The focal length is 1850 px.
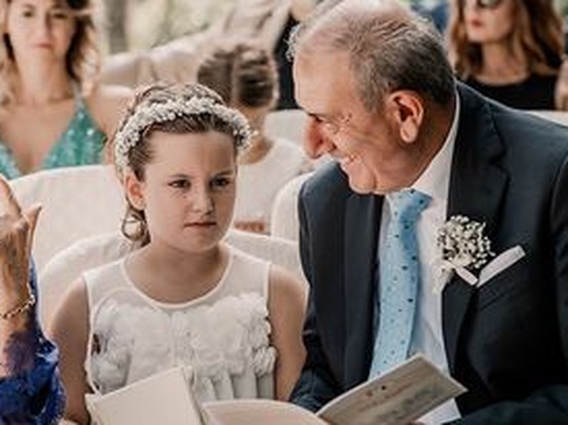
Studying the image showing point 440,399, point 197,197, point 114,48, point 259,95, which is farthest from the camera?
point 114,48

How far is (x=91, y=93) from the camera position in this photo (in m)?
5.83

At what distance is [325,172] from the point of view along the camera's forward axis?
389 centimetres

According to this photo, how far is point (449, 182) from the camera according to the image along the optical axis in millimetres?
3668

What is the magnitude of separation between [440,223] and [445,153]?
5.6 inches

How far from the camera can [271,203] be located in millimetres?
5407

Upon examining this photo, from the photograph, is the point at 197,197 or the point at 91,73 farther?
the point at 91,73

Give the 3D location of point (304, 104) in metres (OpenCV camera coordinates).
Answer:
(0.04, -0.21, 3.61)

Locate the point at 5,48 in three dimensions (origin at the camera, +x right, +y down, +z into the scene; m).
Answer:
(-0.88, -0.52, 5.81)

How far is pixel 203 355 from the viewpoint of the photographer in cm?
399

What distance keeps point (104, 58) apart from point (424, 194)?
2.50 metres

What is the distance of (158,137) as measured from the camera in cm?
405

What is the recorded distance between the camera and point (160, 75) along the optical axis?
626cm

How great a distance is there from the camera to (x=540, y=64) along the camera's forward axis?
623 cm

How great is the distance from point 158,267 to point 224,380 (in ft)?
0.99

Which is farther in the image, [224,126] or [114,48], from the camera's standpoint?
[114,48]

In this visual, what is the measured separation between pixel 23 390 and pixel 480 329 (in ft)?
2.92

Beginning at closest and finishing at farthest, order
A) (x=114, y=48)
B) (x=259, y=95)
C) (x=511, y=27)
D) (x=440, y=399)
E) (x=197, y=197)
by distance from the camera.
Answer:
(x=440, y=399)
(x=197, y=197)
(x=259, y=95)
(x=511, y=27)
(x=114, y=48)

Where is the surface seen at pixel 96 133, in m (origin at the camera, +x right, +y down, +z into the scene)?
(-0.59, -0.25, 5.74)

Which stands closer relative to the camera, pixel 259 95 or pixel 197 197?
pixel 197 197

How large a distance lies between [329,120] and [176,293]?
675mm

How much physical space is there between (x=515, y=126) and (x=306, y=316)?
24.5 inches

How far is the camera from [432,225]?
368 cm
